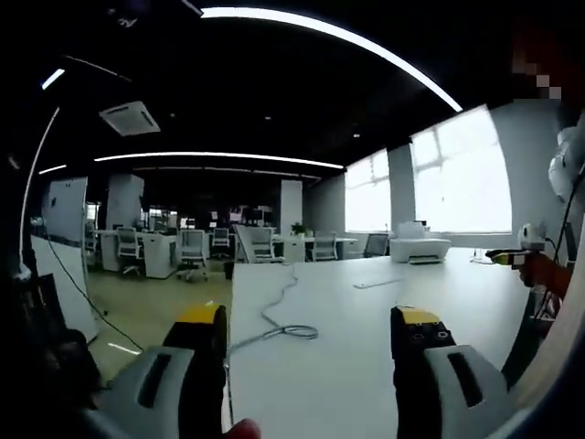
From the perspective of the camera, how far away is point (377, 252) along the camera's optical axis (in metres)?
2.85

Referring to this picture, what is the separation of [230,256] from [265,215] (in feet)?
5.82

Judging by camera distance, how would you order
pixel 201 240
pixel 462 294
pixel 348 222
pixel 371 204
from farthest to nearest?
pixel 348 222, pixel 371 204, pixel 201 240, pixel 462 294

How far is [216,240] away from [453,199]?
18.141 ft

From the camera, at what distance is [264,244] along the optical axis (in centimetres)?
319.3

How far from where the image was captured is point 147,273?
7.962 ft

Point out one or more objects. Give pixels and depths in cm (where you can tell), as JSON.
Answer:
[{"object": "table", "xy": [366, 366], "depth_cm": 22.9}, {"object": "cable", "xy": [274, 322]}]

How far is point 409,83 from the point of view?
1791 mm

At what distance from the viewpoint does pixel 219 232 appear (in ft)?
16.66

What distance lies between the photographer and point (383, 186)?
3777 mm

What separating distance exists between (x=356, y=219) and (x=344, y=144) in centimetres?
186.6

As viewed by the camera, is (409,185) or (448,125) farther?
(409,185)

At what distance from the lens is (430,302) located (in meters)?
0.45

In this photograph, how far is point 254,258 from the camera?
5.227 feet

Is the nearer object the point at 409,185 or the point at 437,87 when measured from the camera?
the point at 437,87

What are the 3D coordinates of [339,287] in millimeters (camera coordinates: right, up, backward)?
(130, -259, -694)

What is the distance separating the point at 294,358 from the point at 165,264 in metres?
3.50

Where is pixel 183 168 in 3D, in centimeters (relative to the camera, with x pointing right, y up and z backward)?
(-360.1, 149.9, -468.9)
